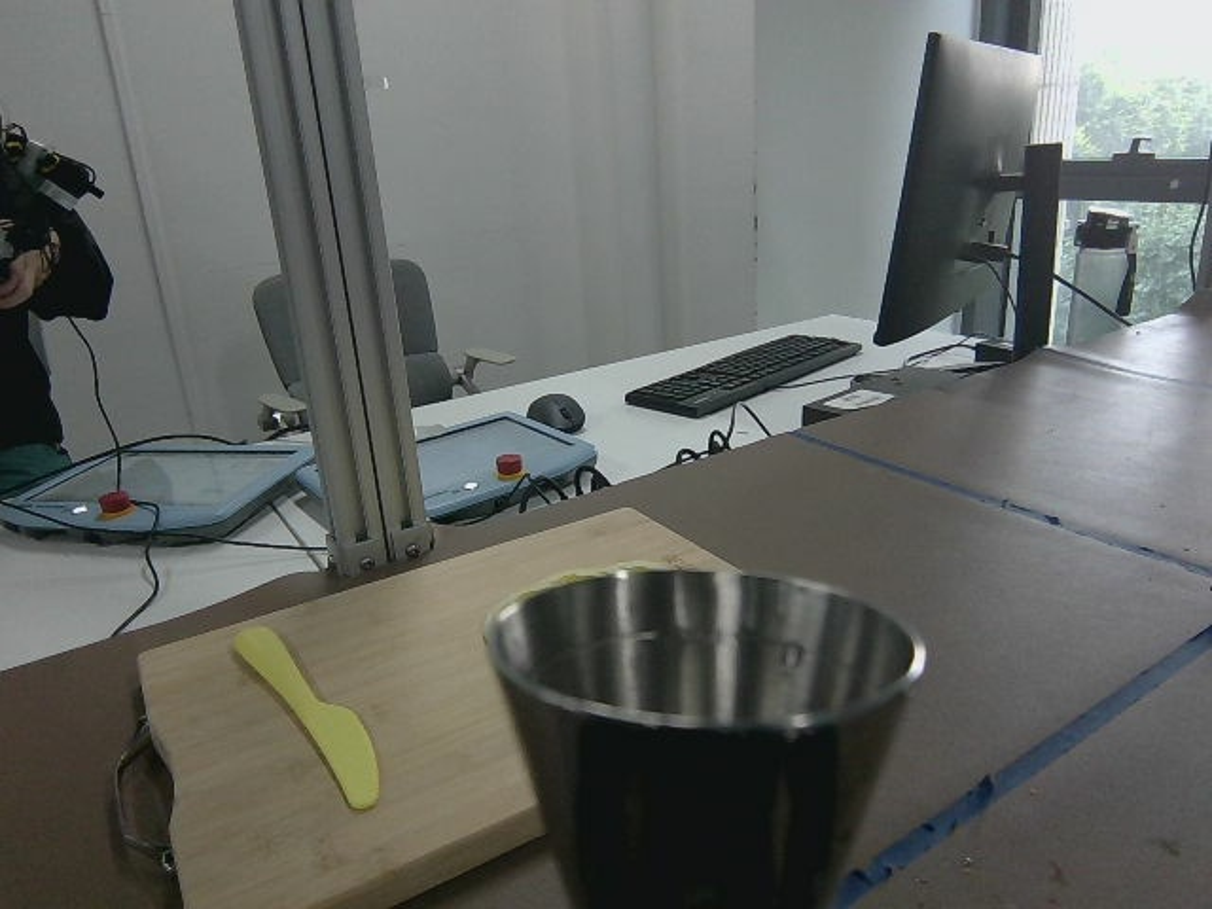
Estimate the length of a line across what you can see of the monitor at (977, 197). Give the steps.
Real span ≈ 31.0 cm
Opposite edges: (957, 311), (1004, 48)
Span in the image = sqrt((1004 - 957)^2 + (311 - 48)^2) = 267 px
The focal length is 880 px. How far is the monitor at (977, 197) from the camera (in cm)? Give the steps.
Distance = focal length * real span / span in the image = 880 * 31.0 / 267 = 102.2 cm
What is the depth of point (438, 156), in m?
2.539
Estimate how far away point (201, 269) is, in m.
2.250
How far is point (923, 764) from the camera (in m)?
0.396
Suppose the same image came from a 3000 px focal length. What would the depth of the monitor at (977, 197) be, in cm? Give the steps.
Distance = focal length * real span / span in the image = 3000 * 31.0 / 267 = 348.3 cm
